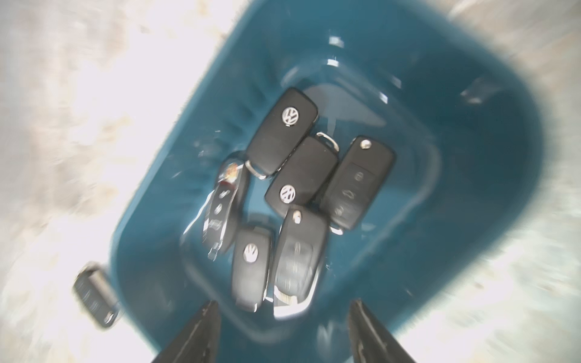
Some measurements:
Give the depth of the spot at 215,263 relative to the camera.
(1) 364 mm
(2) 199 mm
(2) 199 mm
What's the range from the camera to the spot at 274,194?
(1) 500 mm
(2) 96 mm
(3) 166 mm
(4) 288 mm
(3) 166 mm
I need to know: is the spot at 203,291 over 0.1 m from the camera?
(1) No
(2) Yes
(2) Yes
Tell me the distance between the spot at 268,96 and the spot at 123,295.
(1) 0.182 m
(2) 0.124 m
(1) 0.182 m
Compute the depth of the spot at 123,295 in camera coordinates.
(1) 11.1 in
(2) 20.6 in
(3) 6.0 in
(3) 6.0 in
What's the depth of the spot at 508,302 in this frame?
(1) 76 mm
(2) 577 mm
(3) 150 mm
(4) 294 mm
(3) 150 mm
